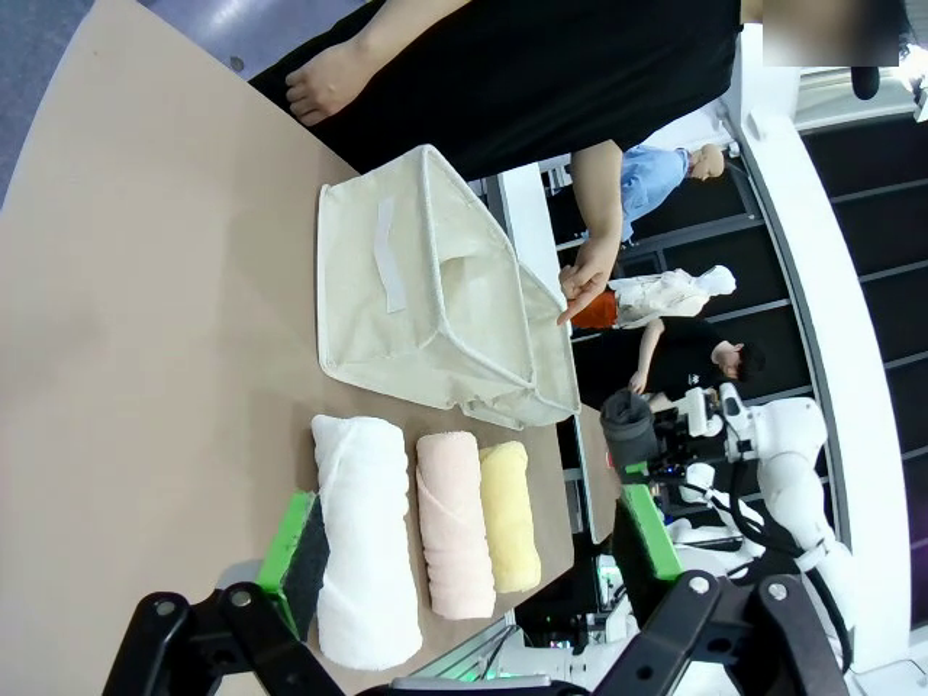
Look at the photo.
How far does the camera sit from the yellow towel @ (508, 514) (cm)? Just the number.
69.5
Of the cream towel @ (453, 524) and the white towel @ (364, 538), which lies nearer to the camera?
white towel
Looking at the picture, what's the actual width of the cream towel @ (453, 524) (cm)? Just the number.
7.5
